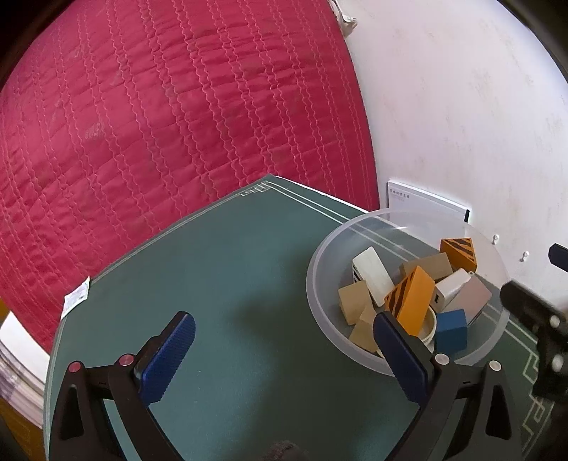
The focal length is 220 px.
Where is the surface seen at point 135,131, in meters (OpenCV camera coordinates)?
(-0.398, -0.316, 0.418)

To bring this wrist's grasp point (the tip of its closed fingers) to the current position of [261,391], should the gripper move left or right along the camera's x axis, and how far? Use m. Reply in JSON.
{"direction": "left", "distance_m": 0.022}

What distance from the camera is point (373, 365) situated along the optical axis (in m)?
0.134

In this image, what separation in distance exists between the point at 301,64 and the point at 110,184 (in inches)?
27.44

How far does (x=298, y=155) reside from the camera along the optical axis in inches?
26.72

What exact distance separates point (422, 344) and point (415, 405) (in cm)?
10.9

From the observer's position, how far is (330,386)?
0.521ft

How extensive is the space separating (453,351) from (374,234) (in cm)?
18.8

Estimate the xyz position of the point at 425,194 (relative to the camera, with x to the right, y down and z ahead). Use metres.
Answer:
(0.554, -0.217, 0.720)

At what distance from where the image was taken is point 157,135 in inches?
18.01

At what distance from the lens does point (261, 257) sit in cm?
32.7

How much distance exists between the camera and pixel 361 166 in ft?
2.711

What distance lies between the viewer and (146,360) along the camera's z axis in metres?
0.064

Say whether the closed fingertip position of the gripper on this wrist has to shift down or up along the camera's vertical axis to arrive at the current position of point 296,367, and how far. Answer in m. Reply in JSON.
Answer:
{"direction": "down", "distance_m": 0.074}

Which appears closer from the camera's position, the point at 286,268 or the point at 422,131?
the point at 286,268

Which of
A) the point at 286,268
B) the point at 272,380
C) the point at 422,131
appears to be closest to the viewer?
the point at 272,380

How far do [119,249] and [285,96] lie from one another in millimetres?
693

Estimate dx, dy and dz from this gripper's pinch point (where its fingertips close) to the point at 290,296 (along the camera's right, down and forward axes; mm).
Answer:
(7, 21, 122)

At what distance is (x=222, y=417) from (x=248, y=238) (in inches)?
11.32

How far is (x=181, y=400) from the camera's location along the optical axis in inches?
6.72

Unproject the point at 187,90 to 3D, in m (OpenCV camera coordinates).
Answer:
(-0.267, -0.437, 0.439)

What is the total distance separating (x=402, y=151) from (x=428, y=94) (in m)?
0.279

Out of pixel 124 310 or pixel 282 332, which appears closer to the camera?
pixel 282 332

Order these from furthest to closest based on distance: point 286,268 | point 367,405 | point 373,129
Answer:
point 373,129 → point 286,268 → point 367,405

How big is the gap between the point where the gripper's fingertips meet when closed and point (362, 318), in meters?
0.077

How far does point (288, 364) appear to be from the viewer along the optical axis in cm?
18.7

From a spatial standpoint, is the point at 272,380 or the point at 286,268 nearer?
the point at 272,380
